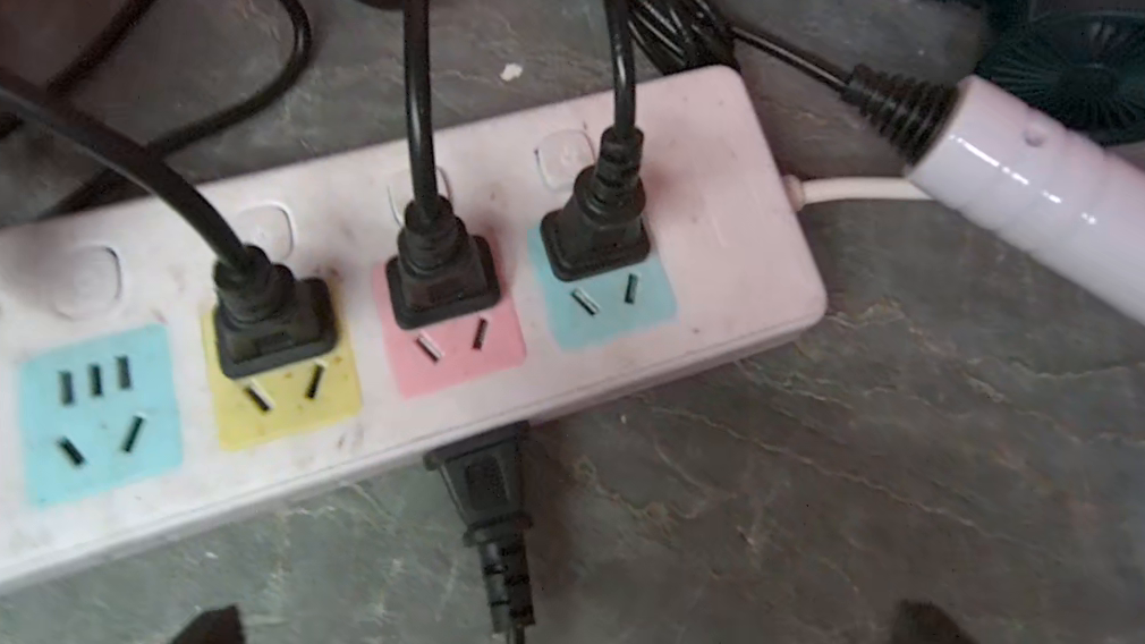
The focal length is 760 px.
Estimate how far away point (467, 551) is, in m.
0.207
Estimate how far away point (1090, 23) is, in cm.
22.3
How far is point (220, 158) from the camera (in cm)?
23.3
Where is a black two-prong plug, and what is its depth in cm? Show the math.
Pixel: (276, 325)
Edges: (214, 320), (329, 291)
Size in pixels = √((329 - 214)² + (320 - 291)²) = 119 px
Real size ≈ 2.8 cm
Distance from the camera = focal length × real size / size in pixels = 760 × 2.8 / 119 = 17.9 cm
